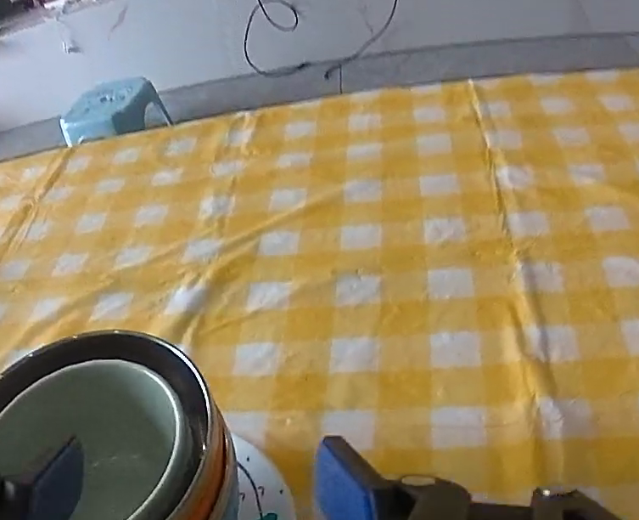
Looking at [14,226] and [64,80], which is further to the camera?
[64,80]

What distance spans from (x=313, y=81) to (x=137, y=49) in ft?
1.605

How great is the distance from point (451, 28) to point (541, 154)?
1161mm

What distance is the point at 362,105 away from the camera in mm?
615

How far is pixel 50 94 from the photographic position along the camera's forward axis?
5.578 ft

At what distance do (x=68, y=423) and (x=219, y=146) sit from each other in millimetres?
386

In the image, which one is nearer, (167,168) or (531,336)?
(531,336)

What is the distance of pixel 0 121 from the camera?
69.12 inches

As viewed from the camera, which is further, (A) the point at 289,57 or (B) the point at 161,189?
(A) the point at 289,57

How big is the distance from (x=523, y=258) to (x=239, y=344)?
202 millimetres

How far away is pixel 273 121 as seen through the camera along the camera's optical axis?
625mm

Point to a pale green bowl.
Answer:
(109, 448)

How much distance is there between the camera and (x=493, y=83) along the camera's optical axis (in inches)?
23.92

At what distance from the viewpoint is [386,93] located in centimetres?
62.6

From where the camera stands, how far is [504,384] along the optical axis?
13.91 inches

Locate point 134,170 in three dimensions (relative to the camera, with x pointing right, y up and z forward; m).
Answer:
(-0.182, 0.091, 0.612)

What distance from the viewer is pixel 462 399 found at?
352 mm

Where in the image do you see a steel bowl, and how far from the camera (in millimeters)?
[186, 380], 264 millimeters

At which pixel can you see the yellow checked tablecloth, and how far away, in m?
(508, 320), 0.388 m

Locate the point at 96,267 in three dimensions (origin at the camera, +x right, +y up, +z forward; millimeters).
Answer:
(-184, -5, 506)
